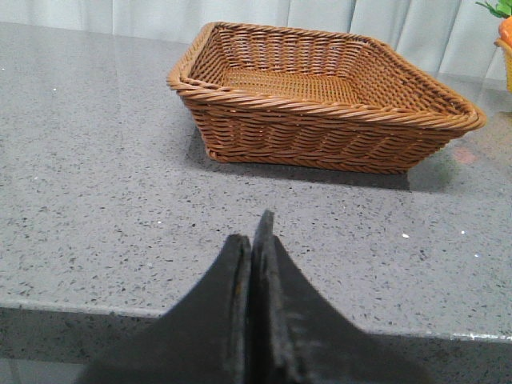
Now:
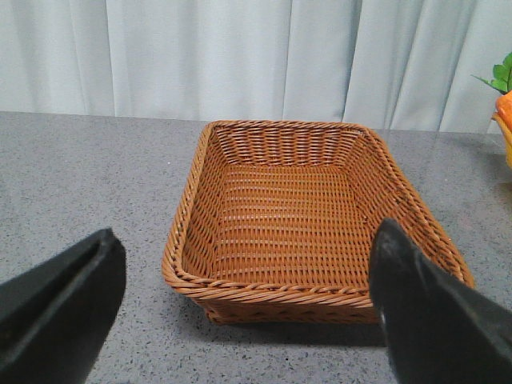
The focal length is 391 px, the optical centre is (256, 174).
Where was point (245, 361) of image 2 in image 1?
[248, 185]
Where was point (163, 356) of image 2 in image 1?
[163, 176]
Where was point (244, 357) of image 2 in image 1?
[247, 183]
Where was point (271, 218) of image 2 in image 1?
hidden
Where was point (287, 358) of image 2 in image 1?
[291, 187]
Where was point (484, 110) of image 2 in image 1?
[484, 52]
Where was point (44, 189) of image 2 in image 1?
[38, 69]
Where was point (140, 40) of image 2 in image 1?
out of view
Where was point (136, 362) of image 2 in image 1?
[135, 177]
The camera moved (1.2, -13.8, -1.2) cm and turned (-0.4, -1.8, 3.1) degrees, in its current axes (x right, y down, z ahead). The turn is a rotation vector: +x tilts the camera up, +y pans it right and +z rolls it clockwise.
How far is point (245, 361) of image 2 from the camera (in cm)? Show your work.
In image 1: (248, 185)
Lens distortion: small
Without the rotation = (248, 185) rotated by (0.4, 1.8, -3.1) degrees = (261, 182)
Disparity in y = 182 − 361 = -179 px
Pixels from centre = 182 − 174 = 8 px
Depth = (focal length × move down − pixels from centre × move ahead) ÷ disparity = (391 × (-13.8) − 8 × (-1.2)) ÷ (-179) = (-5395.8 − (-9.6)) ÷ (-179) = -5386.2 ÷ (-179) = 30.1 cm
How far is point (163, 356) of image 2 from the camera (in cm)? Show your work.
In image 1: (163, 176)
Lens distortion: small
Without the rotation = (163, 176) rotated by (0.4, 1.8, -3.1) degrees = (176, 178)
Disparity in y = 178 − 356 = -178 px
Pixels from centre = 178 − 174 = 4 px
Depth = (focal length × move down − pixels from centre × move ahead) ÷ disparity = (391 × (-13.8) − 4 × (-1.2)) ÷ (-178) = (-5395.8 − (-4.8)) ÷ (-178) = -5391 ÷ (-178) = 30.3 cm
